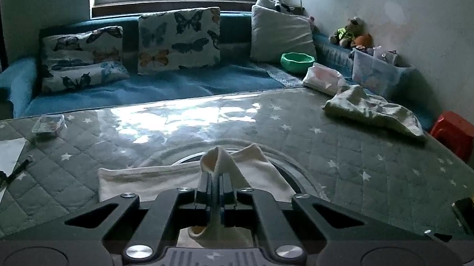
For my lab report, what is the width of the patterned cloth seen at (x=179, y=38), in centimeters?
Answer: 58.6 cm
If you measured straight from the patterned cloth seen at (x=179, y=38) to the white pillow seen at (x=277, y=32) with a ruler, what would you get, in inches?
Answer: 31.7 in
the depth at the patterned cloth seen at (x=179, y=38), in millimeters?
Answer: 1776 mm
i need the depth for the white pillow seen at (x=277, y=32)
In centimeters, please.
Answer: 198.4 cm
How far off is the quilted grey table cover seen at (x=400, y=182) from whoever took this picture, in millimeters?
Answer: 387 mm
